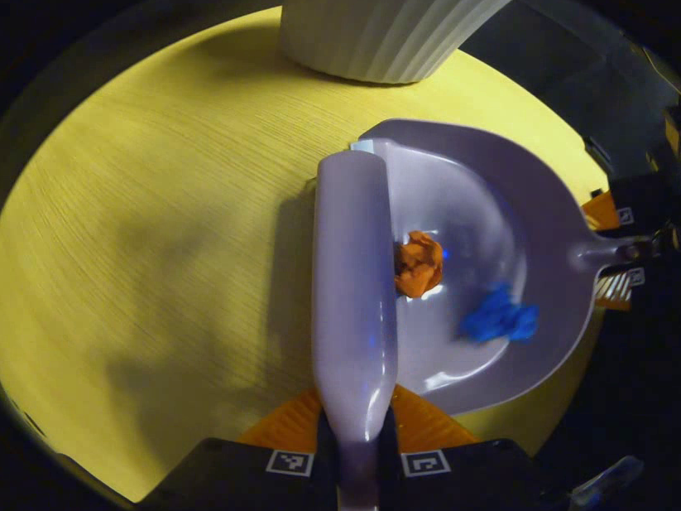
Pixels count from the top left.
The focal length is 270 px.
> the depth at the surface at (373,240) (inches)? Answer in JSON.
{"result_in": 4.9}
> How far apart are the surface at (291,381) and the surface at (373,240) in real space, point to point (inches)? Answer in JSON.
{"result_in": 4.5}
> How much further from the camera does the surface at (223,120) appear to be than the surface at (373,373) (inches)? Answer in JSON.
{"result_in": 2.4}
